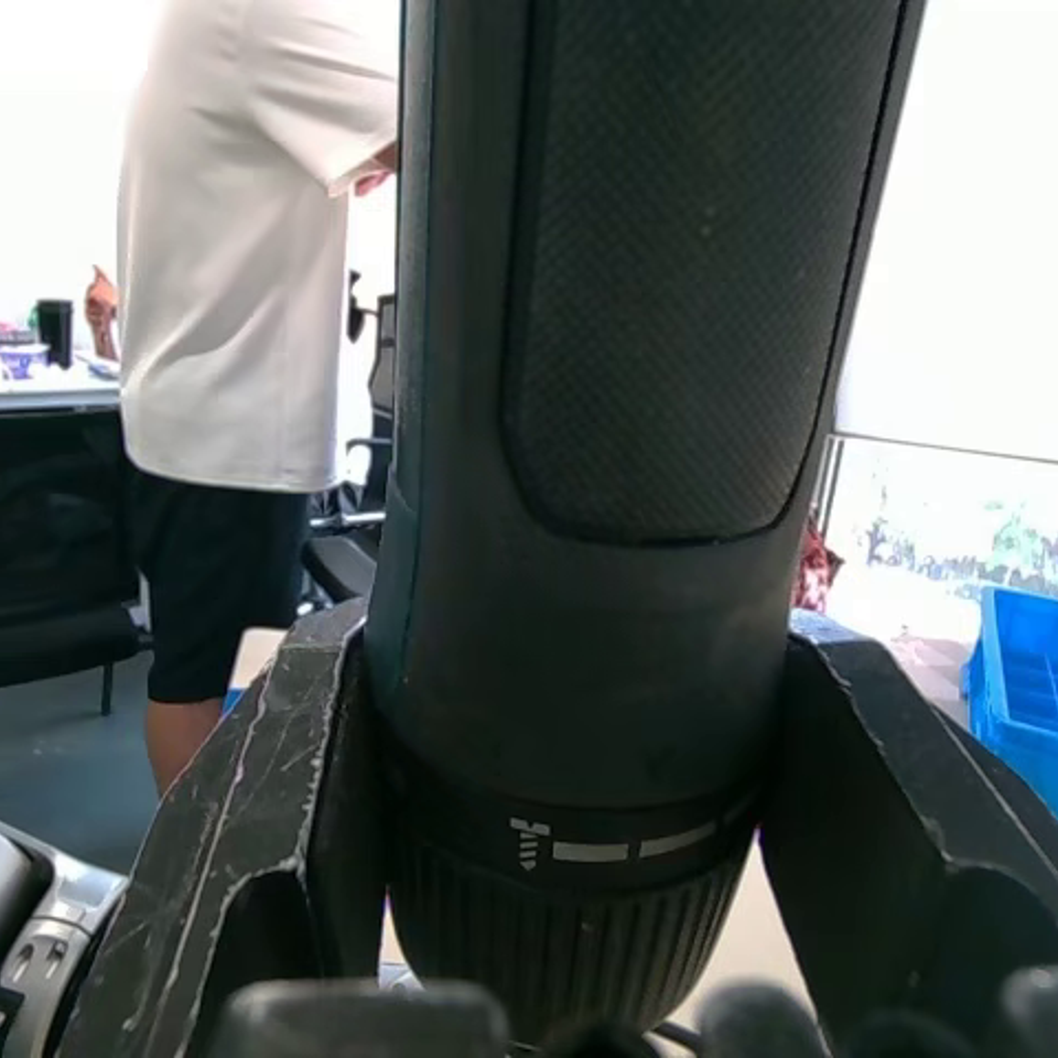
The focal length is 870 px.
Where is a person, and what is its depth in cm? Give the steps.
Pixel: (261, 265)
Edges: (122, 368), (336, 410)
Size in the image = √((336 - 122)² + (410 - 368)²) = 218 px
Actual size ≈ 24.6 cm
Depth = focal length × actual size / size in the image = 870 × 24.6 / 218 = 98.2 cm
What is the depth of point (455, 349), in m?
0.061
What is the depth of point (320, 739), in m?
0.066
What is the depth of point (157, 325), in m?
0.950
